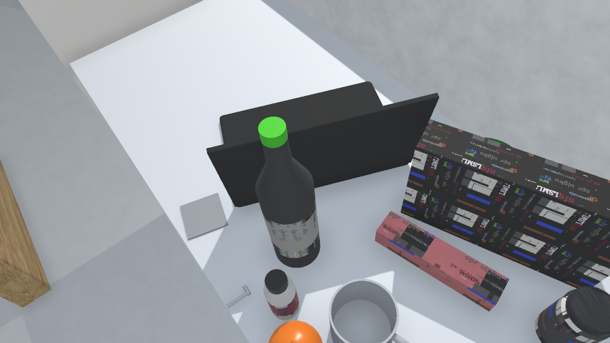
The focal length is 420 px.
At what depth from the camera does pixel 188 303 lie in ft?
4.870

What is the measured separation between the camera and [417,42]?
1.084m

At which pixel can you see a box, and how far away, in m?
(442, 260), 0.618 m

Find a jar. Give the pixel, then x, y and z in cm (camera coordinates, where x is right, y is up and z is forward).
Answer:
(576, 318), at (32.0, -17.3, 49.2)

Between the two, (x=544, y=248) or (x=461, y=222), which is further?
(x=461, y=222)

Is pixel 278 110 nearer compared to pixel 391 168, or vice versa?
pixel 391 168

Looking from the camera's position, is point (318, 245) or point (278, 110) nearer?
point (318, 245)

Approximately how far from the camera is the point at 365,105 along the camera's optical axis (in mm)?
843

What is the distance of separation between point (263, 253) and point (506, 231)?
373 millimetres

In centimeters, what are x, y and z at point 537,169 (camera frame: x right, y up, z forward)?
(29.5, 0.3, 52.8)

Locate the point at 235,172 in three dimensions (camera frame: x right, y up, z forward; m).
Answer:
(-0.103, -0.002, 0.621)

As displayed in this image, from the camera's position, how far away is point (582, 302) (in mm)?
500

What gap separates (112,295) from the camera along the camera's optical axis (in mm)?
1523

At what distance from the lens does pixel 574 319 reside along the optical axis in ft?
1.625

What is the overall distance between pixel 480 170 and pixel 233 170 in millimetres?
339

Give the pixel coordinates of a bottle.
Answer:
(286, 198)

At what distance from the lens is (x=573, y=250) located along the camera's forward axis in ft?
1.827

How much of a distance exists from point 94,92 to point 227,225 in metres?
0.491

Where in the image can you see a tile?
(203,216)

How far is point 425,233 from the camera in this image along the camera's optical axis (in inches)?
25.39

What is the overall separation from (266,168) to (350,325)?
10.96 inches
